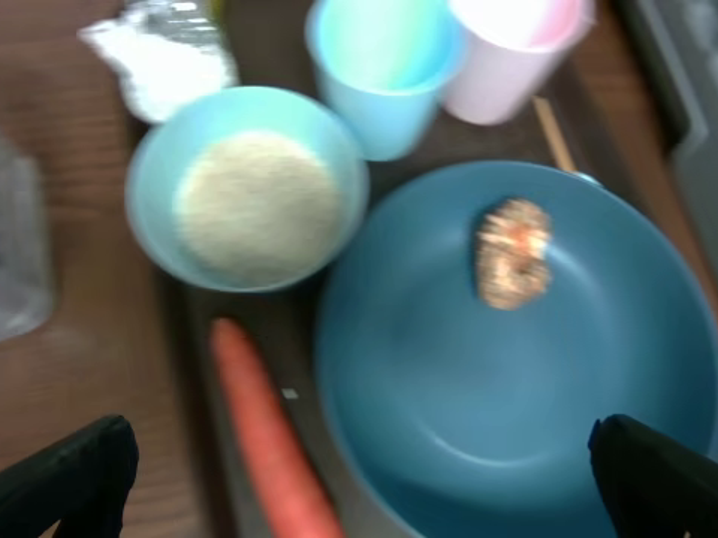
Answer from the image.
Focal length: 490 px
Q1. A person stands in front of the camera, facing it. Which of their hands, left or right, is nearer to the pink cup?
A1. left

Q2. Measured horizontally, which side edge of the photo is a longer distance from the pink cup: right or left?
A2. left

